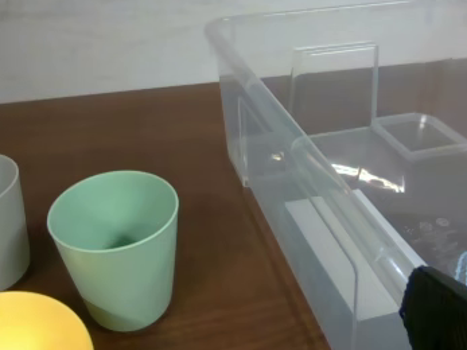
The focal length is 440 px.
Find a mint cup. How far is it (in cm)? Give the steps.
Location: (113, 213)
Edges: (113, 172), (113, 330)
Size in the image = 330 − 172 = 158 px
True size ≈ 10.1 cm
Depth = focal length × true size / size in the image = 440 × 10.1 / 158 = 28.1 cm
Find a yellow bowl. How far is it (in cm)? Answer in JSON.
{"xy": [39, 343], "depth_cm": 25.9}
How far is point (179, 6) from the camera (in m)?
0.584
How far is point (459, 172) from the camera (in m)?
0.417
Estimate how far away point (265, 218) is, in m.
0.378
